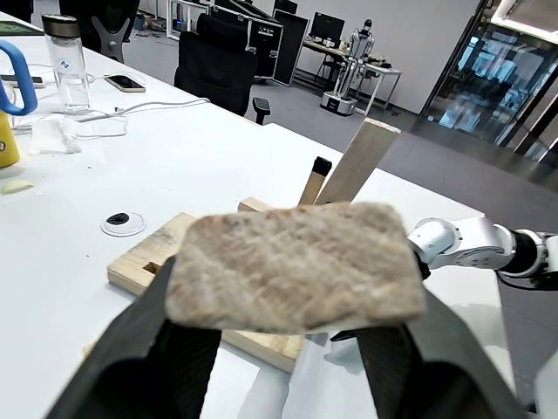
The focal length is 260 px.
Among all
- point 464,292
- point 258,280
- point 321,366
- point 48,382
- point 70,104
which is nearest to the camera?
point 258,280

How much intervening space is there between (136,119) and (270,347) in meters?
0.667

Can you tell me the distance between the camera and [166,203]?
1.469 feet

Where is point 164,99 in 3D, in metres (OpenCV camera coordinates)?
(-0.368, -0.391, 0.810)

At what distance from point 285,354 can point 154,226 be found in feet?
0.889

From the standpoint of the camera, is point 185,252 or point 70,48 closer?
point 185,252

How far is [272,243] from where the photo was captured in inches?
2.37

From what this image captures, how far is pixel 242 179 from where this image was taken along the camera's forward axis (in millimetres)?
566

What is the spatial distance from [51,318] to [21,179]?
0.938ft

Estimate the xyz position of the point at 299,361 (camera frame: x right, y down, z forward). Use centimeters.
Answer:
(1.7, 15.0, 29.6)

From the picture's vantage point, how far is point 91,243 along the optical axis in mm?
350

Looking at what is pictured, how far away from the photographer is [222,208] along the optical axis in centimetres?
47.2

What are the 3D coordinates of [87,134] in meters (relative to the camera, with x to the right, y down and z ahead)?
(-0.415, -0.195, 0.557)

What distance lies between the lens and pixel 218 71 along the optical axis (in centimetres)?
162.2

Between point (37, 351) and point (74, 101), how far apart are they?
60.1 centimetres

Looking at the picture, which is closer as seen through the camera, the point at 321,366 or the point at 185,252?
the point at 185,252

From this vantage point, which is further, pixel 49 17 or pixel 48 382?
pixel 49 17

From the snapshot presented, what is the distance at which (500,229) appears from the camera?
34.0 cm

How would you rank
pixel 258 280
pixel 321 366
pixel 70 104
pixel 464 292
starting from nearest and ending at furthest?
pixel 258 280, pixel 321 366, pixel 464 292, pixel 70 104

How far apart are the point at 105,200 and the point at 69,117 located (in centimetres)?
33.0

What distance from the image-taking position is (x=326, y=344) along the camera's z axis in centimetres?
32.1

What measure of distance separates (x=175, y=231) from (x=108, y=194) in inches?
6.48

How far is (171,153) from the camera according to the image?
1.904 ft
